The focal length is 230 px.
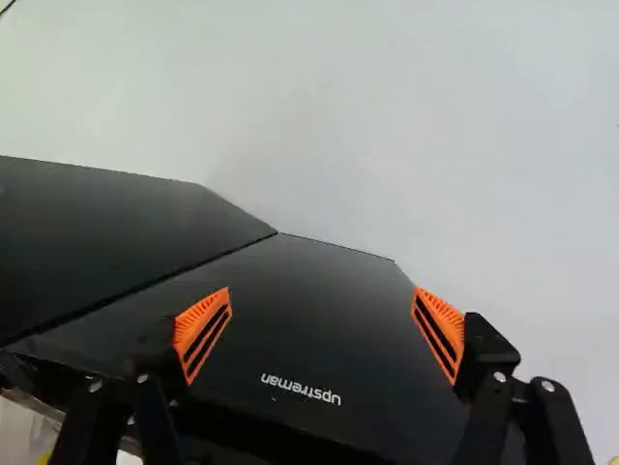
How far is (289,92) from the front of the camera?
2.835 ft

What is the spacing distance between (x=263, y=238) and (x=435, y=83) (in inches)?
31.76

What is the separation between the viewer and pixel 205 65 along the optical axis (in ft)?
2.923

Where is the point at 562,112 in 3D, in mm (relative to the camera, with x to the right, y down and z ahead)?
(844, -447, 772)

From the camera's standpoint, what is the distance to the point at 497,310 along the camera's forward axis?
873 millimetres

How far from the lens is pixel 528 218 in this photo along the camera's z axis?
2.711 ft

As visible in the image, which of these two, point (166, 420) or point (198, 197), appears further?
point (198, 197)

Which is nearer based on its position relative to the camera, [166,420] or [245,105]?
[166,420]

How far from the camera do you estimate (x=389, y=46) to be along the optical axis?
0.807 meters

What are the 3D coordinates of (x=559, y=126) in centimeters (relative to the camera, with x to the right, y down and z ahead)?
(83.7, -40.2, 77.8)

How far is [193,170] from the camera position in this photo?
95.4 cm

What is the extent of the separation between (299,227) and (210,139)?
50.4 cm

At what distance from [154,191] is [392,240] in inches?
31.05

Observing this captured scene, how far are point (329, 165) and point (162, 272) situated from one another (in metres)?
0.690

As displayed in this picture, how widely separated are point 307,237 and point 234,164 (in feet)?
1.362

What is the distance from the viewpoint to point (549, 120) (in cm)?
77.9

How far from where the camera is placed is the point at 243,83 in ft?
2.898

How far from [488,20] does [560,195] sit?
0.654 meters

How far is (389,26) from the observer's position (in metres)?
0.798

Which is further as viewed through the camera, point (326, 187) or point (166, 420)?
point (326, 187)

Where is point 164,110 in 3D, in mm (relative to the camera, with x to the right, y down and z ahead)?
(-629, -535, 934)
